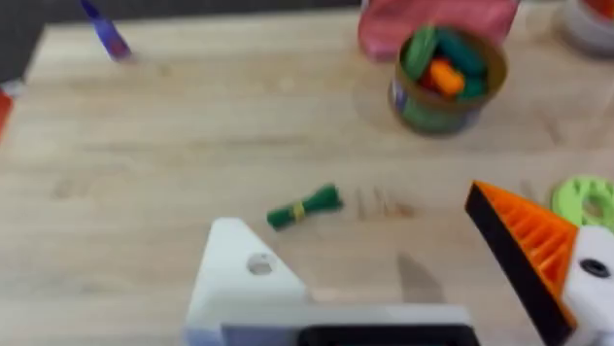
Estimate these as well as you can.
The distance from the camera to pixel [410, 70] is 48.4 centimeters.
Pixel [204, 176] is at a depth of 51.6 centimeters.
Of pixel [75, 224] and pixel [371, 51], nearest the camera position is pixel [75, 224].
